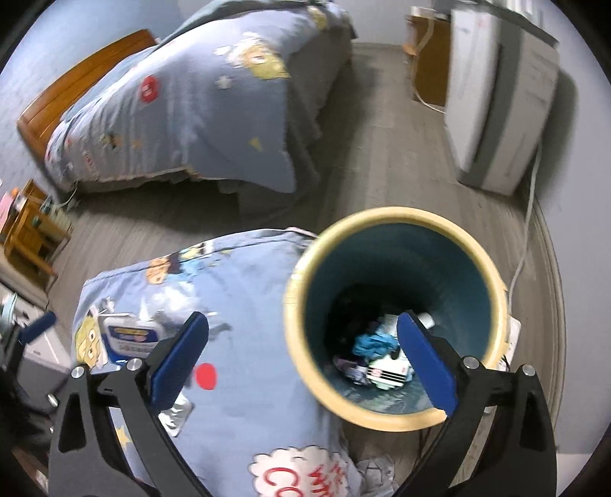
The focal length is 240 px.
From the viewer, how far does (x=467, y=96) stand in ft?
1.485

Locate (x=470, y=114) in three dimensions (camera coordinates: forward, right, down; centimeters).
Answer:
(46.1, 48.7, -39.3)

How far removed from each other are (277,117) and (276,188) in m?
0.168

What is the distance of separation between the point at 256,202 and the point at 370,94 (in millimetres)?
963

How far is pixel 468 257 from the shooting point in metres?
0.244

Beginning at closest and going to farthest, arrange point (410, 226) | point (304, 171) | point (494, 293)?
point (494, 293) → point (410, 226) → point (304, 171)

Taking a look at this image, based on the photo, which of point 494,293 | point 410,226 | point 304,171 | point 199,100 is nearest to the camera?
point 494,293

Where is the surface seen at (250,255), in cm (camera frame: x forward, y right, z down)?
(31.6, -7.1, 0.6)

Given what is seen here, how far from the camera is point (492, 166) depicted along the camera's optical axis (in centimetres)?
51.1

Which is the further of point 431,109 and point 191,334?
point 431,109

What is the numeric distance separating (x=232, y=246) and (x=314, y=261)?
0.429 ft

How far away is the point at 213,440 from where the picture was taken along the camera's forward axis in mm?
197

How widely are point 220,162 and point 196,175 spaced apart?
0.089 meters

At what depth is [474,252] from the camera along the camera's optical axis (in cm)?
23.3

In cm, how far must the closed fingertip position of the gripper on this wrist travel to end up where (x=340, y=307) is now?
28.4

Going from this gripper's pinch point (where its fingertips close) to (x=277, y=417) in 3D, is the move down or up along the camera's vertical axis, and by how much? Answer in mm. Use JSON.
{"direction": "down", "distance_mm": 142}

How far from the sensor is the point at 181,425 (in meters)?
0.210

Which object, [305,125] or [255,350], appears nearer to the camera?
[255,350]

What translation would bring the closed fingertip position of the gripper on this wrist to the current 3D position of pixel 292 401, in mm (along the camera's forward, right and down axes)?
(81, -11, 123)

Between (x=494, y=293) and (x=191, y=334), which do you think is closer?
(x=191, y=334)

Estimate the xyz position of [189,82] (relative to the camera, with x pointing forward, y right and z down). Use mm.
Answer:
(345, -228, -342)

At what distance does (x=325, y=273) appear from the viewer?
29.5 centimetres

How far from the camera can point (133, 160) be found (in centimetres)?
55.7

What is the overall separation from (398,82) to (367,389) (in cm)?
159.7

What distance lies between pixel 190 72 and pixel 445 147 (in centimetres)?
87.6

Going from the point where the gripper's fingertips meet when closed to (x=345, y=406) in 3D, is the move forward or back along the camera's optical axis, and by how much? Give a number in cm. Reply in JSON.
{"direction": "forward", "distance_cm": 5.0}

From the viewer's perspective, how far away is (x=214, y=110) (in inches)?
14.53
